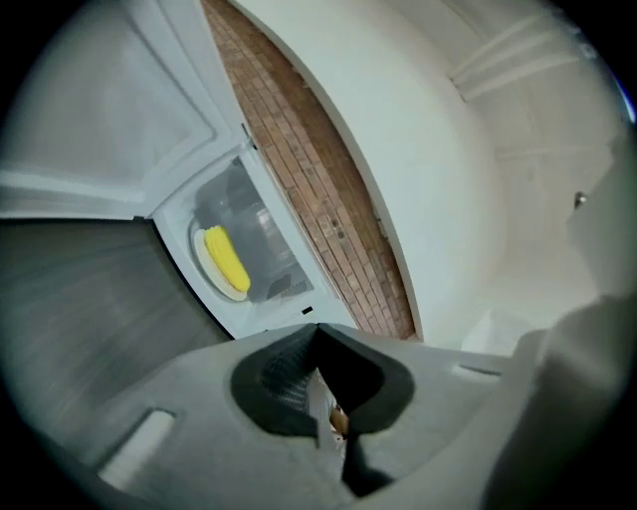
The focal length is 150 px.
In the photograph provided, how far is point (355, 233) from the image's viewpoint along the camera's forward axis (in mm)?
784

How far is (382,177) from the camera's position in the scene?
2.029ft

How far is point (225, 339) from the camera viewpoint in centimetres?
25.7

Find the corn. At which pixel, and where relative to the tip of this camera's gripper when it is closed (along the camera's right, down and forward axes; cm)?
[227,260], offset (-19.8, -3.8, 17.5)

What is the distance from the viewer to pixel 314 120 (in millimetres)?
624

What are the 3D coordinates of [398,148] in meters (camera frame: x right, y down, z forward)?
(0.395, -0.515, 0.600)

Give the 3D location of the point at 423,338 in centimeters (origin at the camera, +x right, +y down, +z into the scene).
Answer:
(81.5, 66.1, 93.3)

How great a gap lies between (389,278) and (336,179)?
2.171ft

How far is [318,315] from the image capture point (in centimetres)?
29.0

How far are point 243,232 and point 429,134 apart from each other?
3.584 ft

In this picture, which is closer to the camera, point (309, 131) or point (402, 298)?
point (309, 131)

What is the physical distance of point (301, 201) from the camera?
0.70 m

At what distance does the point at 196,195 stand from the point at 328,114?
0.73 metres

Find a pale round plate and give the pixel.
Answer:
(237, 295)

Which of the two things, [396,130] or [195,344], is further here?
[396,130]

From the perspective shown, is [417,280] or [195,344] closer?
[195,344]

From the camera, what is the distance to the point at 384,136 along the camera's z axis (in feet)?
1.90

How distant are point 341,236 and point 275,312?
1.884 ft

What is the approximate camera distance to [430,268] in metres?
0.78
